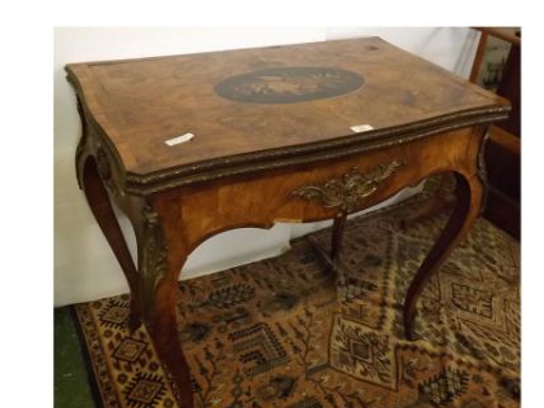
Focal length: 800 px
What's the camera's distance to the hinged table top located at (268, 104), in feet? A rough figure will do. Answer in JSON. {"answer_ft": 5}
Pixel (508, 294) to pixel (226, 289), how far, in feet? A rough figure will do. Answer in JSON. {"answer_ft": 3}
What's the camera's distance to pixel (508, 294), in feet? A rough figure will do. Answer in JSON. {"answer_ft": 8}
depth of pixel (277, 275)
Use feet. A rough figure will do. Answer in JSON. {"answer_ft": 8}
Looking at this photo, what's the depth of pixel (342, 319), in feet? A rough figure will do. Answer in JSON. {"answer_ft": 7}
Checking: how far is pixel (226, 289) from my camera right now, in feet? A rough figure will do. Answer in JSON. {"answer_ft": 7}
